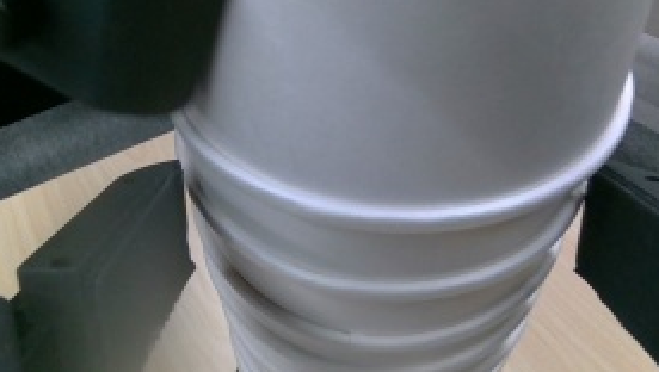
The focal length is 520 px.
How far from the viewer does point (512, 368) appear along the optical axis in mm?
346

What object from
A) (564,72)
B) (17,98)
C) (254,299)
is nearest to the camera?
(564,72)

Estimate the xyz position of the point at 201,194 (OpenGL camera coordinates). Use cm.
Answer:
(-2.0, -0.1, -8.3)

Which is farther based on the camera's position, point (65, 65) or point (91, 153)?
point (91, 153)

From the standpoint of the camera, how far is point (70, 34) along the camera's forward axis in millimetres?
56

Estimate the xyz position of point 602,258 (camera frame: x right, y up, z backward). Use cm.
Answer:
(4.8, -1.3, -9.1)

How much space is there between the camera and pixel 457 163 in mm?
64

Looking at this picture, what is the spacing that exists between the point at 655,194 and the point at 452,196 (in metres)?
0.037

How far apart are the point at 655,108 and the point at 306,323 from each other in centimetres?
166.8

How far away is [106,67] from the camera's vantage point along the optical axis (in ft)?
0.194

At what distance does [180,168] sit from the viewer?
3.50 inches

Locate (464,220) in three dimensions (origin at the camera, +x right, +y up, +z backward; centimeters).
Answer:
(1.8, -0.5, -6.9)

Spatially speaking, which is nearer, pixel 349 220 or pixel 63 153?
pixel 349 220

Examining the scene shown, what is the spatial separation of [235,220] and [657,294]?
65 mm

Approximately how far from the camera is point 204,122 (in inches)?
2.85

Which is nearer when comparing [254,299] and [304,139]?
[304,139]

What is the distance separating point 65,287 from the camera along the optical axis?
0.211 ft

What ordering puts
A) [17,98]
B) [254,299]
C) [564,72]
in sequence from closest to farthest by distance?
[564,72] → [254,299] → [17,98]

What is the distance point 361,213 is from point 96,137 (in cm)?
148.4

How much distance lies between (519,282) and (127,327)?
0.062 meters

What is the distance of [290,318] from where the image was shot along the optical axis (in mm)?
89

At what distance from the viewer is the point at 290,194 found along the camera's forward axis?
2.74 inches
